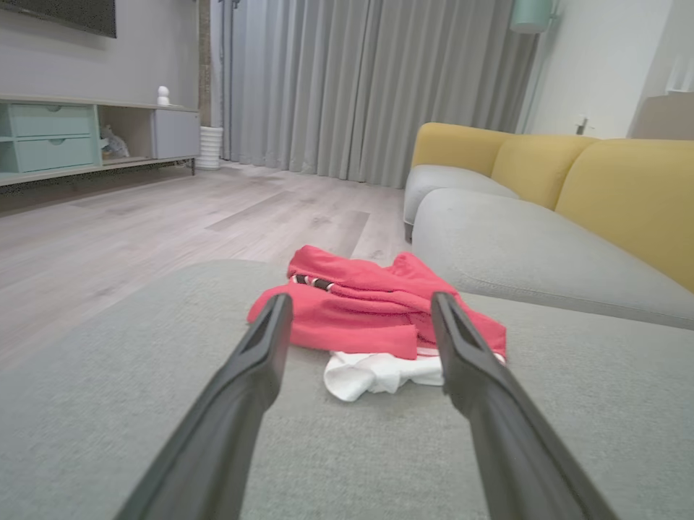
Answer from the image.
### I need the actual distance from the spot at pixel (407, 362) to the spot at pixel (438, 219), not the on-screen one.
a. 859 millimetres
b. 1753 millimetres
a.

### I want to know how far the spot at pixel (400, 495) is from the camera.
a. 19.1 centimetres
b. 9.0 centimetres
a.

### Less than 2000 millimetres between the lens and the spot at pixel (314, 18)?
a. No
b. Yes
a.

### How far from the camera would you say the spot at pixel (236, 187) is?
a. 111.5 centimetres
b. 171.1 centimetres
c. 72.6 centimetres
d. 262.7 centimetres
d.

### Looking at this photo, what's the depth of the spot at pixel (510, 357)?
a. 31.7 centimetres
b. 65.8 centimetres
a.

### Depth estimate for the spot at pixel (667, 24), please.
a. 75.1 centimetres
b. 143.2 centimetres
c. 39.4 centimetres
b.

